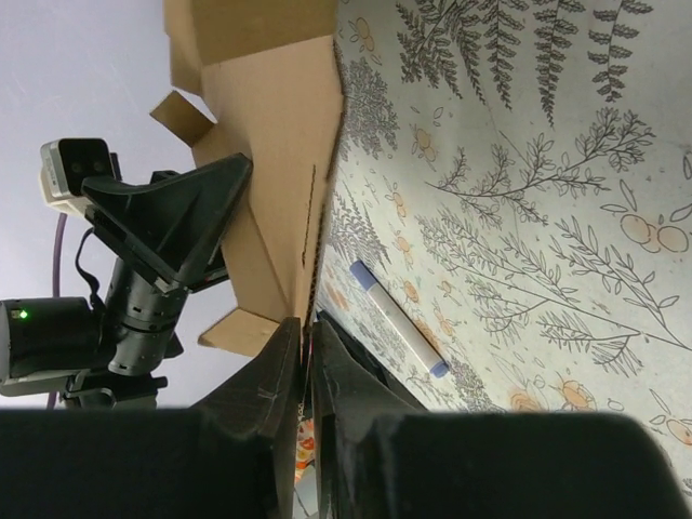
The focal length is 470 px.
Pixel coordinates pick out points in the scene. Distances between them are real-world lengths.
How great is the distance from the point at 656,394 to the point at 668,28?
0.12 meters

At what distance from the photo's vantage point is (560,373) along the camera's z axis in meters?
0.21

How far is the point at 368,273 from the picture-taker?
40.0 cm

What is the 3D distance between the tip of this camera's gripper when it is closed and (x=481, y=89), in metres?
0.10

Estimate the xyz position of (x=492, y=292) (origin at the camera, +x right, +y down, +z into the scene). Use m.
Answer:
(0.071, 0.016, 0.235)

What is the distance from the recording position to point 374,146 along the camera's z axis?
27.3cm

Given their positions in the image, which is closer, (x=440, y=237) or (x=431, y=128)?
(x=431, y=128)

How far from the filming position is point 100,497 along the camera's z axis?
2.9 centimetres

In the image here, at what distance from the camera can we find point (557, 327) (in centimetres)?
20.0

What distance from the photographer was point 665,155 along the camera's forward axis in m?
0.12

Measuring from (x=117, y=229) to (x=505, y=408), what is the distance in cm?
26.9

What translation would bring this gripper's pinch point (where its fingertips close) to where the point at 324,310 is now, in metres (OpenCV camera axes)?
(-0.020, 0.057, 0.552)

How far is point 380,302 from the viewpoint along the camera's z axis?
38.0 cm

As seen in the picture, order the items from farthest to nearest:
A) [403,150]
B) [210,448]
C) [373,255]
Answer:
[373,255] → [403,150] → [210,448]

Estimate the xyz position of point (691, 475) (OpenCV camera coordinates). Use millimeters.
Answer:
(121, 76, 172)

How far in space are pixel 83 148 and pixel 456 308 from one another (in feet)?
0.94

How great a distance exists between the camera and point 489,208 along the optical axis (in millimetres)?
202

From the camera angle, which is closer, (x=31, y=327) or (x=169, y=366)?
(x=31, y=327)

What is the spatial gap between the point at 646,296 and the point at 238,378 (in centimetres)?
13.0

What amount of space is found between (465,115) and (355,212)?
18.2 cm

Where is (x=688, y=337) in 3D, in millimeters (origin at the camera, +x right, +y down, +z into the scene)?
(101, 23, 145)

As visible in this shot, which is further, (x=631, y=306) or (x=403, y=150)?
(x=403, y=150)

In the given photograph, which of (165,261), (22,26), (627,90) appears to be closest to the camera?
(627,90)

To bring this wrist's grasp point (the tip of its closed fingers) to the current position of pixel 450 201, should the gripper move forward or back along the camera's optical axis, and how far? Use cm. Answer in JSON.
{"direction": "forward", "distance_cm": 8.1}

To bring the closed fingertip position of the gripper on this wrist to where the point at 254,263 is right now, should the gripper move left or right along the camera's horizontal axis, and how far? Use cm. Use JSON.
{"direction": "left", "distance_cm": 3.9}

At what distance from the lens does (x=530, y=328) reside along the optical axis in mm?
219

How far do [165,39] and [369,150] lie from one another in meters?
0.58
